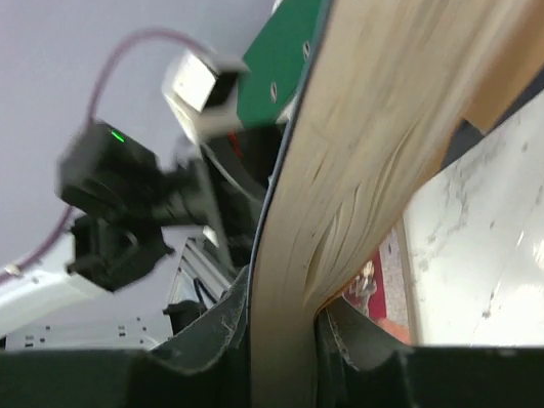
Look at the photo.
Length of the straight line joining point [371, 34] and point [335, 313]? Use cm. A rough figure will do.
Answer: ~6 cm
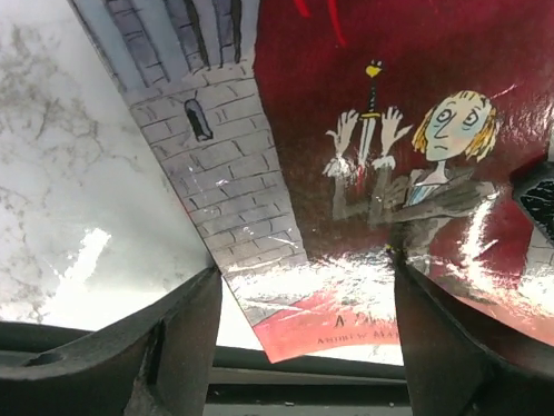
Length of the straight line joining point [188, 291] and point [292, 250]? Use cm. A rough figure will do.
Answer: ~4 cm
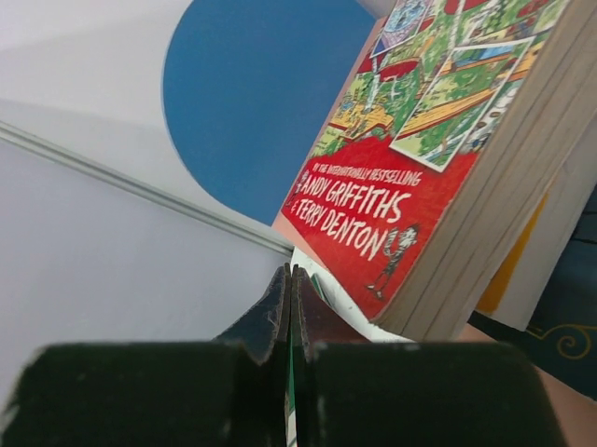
Length of the straight line joining point [314, 54] and point [540, 367]? Use cm. A rough figure will do.
Answer: ~26 cm
